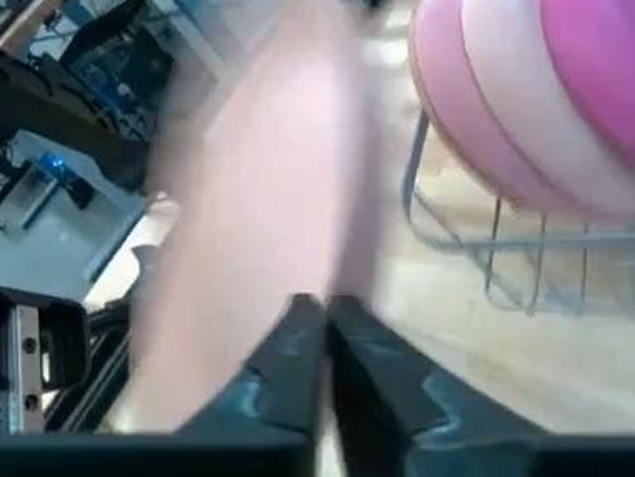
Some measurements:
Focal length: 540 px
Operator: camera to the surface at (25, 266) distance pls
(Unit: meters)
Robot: 2.46
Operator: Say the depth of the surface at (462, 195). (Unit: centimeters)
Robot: 46
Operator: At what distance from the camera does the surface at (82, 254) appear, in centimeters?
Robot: 227
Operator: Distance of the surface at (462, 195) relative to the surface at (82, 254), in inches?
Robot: 84
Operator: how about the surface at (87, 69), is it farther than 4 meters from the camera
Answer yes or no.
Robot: No.
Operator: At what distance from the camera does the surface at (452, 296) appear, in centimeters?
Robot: 41
